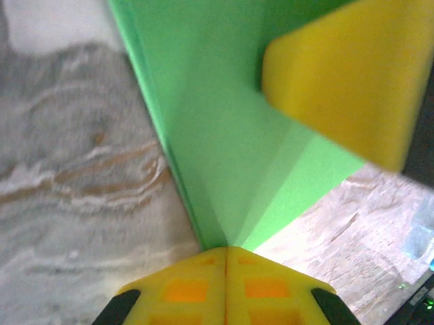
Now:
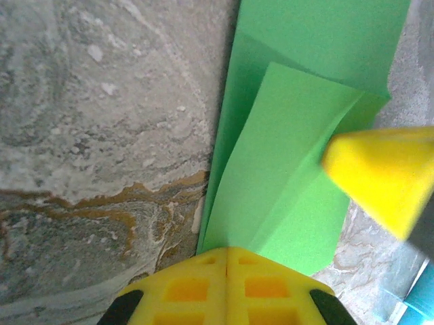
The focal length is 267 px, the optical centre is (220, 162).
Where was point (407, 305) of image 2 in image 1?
out of view
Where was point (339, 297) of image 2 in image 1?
[352, 220]
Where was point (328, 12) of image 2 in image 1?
out of view
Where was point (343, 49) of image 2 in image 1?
out of view
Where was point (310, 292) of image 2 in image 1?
on the gripper
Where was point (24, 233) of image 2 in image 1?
out of view
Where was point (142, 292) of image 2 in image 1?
on the gripper
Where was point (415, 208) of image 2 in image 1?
out of view
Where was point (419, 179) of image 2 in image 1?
out of view
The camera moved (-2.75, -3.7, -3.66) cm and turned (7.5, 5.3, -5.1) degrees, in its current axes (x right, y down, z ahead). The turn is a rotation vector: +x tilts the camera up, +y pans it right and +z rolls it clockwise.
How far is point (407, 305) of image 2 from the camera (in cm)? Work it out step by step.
Same point in image 1: out of view, so can't triangulate
Depth ≈ 33.7 cm
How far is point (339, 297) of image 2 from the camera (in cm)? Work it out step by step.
Same point in image 1: (352, 220)
Lens distortion: small
With the camera's turn undone = (352, 220) rotated by (-7.5, -5.3, 5.1) degrees = (320, 265)
Disparity in y = 265 - 297 = -32 px
Pixels from centre = 265 - 162 = 103 px
Depth = (focal length * move down - pixels from centre * move ahead) / disparity = (267 * (-3.7) - 103 * (-3.66)) / (-32) = (-987.9 - (-376.98)) / (-32) = -610.92 / (-32) = 19.1 cm
